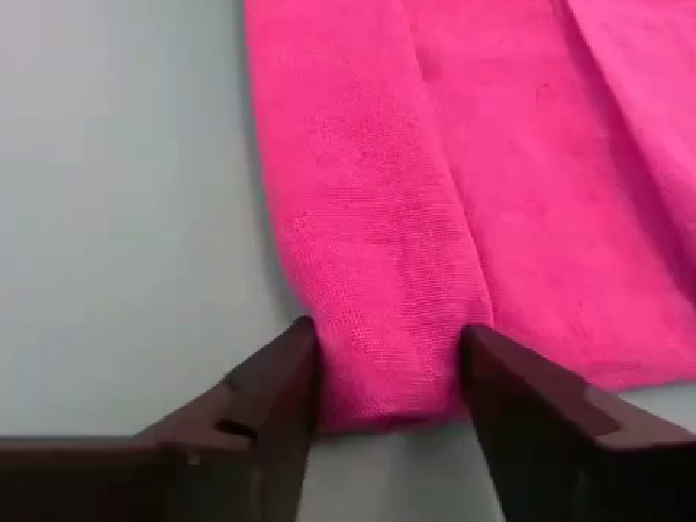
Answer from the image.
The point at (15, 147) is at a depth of 11.5 cm.
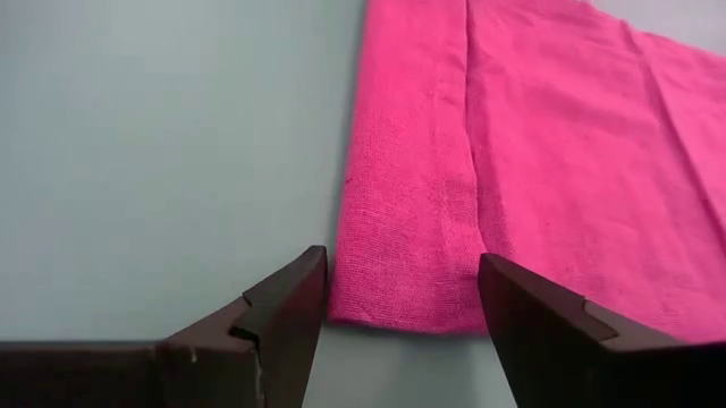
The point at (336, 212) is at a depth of 12.0 cm.
